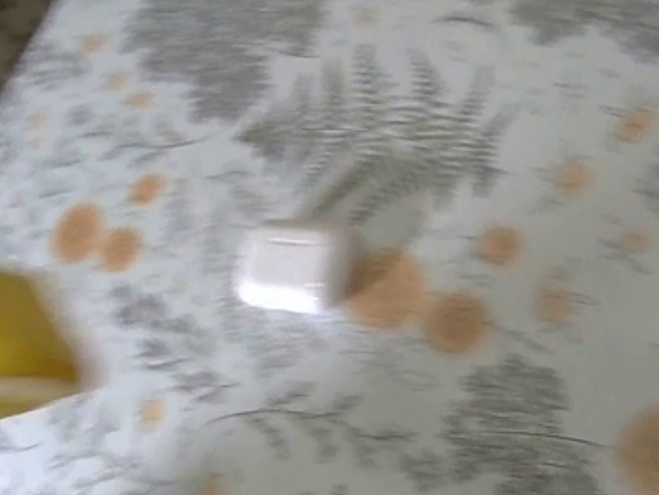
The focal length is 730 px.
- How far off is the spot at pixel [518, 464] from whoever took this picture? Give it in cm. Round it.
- It's about 28 cm away.
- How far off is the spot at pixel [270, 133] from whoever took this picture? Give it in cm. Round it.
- It's about 41 cm away.
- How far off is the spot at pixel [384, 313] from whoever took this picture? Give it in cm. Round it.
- It's about 34 cm away.
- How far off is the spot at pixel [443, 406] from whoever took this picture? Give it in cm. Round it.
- It's about 31 cm away.
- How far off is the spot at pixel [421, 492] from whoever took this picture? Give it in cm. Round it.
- It's about 30 cm away.
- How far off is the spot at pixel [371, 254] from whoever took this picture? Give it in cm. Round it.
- It's about 35 cm away.
